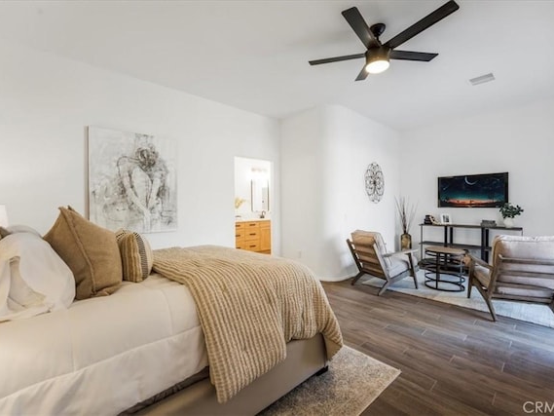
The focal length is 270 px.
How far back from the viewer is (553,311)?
2.67m

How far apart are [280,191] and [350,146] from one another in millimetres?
1473

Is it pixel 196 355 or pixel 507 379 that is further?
pixel 507 379

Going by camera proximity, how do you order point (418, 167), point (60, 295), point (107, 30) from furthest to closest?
1. point (418, 167)
2. point (107, 30)
3. point (60, 295)

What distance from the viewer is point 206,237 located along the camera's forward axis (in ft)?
13.1

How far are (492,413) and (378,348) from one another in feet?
2.72

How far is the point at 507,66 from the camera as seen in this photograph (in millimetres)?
3191

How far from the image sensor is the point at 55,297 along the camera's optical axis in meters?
1.12

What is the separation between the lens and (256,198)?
7587 millimetres

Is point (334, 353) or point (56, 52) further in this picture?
point (56, 52)

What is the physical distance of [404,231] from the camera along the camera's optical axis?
5796 mm

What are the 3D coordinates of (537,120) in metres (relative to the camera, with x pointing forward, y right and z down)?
(4.45, 4.27, -1.43)

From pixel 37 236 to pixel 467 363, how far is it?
2.97 metres

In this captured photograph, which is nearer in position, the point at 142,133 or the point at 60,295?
the point at 60,295

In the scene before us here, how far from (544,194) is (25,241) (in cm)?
634

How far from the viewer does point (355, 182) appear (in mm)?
4857

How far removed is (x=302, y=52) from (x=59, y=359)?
3.02 metres

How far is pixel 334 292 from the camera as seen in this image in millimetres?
3803

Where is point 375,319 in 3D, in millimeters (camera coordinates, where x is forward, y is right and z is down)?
(2912, 1054, 1189)

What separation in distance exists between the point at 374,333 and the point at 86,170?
3433 mm

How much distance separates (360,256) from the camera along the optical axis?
394 centimetres

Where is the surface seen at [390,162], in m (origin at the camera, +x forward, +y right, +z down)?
(5.82, 2.44, -0.98)

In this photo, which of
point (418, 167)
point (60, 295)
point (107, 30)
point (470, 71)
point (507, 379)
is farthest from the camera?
point (418, 167)
